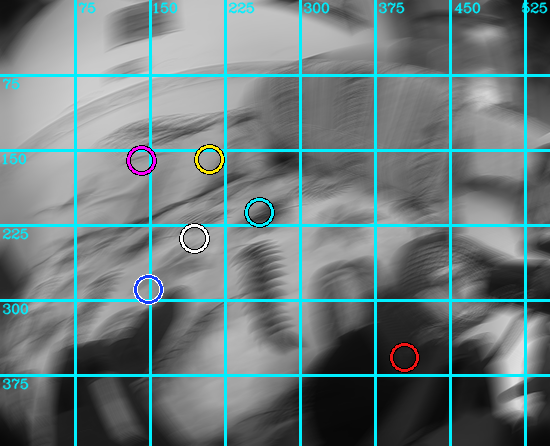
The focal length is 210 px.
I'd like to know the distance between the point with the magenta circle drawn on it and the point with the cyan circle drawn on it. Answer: Best guess: 51cm.
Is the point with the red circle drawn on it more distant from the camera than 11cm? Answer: nope
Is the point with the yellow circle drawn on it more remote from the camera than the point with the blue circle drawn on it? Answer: yep
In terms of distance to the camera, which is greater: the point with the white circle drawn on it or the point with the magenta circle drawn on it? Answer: I'd go with the point with the magenta circle drawn on it.
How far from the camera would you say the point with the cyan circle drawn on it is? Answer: Somewhere near 54cm.
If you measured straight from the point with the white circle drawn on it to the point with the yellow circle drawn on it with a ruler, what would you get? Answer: My estimate is 38cm.
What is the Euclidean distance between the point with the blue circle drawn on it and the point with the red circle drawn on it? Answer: roughly 41cm
